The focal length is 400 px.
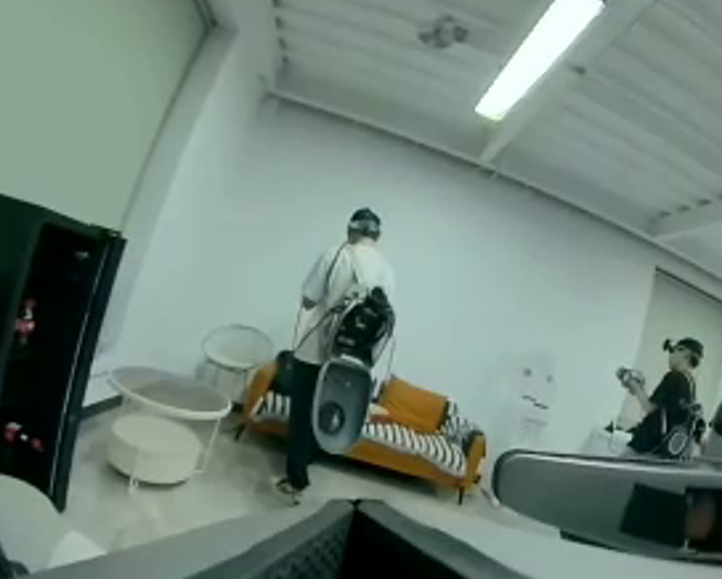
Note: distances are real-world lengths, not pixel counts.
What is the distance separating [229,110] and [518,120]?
2.070m

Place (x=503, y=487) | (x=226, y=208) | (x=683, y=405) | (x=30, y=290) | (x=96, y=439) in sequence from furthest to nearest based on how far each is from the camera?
(x=226, y=208), (x=683, y=405), (x=96, y=439), (x=30, y=290), (x=503, y=487)

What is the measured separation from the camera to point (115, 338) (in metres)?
2.115

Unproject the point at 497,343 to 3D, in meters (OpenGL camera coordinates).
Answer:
(1.194, -0.472, -3.371)

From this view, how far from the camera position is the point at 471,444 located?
266.5cm

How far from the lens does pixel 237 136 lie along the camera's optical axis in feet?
9.925

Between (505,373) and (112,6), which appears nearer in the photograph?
(112,6)

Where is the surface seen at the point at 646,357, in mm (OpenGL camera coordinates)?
(2917, -675, -3567)

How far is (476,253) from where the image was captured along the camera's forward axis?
3.415 meters

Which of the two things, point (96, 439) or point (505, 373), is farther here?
point (505, 373)

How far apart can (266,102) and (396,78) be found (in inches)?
46.61

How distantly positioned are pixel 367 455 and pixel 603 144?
2.950 metres

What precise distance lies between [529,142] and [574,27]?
1.766 meters

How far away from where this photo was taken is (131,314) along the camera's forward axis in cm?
221.2

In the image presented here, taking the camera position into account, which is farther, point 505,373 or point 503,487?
point 505,373

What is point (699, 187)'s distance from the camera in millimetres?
2706

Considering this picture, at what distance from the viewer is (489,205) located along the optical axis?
3.462 m

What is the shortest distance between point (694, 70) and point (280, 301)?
323.8 cm

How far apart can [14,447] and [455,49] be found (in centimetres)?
311.5

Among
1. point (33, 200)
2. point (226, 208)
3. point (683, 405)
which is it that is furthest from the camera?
point (226, 208)

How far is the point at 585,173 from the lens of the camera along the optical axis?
10.802 ft

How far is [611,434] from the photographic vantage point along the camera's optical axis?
320.0cm

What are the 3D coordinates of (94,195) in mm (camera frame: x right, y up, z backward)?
(-1376, 497, -1815)
